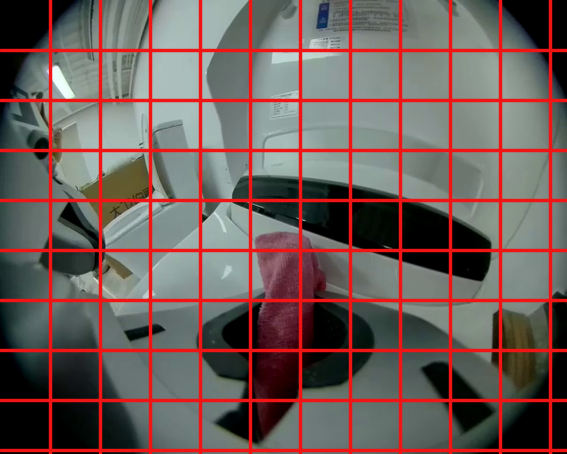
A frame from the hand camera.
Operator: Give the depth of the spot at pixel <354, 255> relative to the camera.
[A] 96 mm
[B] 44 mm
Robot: A
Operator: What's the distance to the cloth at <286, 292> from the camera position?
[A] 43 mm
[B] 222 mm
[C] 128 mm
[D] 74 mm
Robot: D
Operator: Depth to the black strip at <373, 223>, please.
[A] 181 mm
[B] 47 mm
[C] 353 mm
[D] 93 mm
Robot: D
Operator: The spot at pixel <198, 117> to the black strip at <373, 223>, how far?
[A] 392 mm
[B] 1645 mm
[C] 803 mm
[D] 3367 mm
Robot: C
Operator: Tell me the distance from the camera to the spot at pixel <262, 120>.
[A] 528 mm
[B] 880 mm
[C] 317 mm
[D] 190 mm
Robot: D
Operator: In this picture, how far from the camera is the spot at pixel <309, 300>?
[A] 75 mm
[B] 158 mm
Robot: A
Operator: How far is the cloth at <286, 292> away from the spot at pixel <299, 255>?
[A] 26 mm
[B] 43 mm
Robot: A
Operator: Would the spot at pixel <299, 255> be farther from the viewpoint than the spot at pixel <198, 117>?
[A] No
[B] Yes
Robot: A
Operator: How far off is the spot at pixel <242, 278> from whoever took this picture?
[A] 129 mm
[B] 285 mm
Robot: A
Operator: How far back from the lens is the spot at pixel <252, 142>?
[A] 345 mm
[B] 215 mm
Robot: B
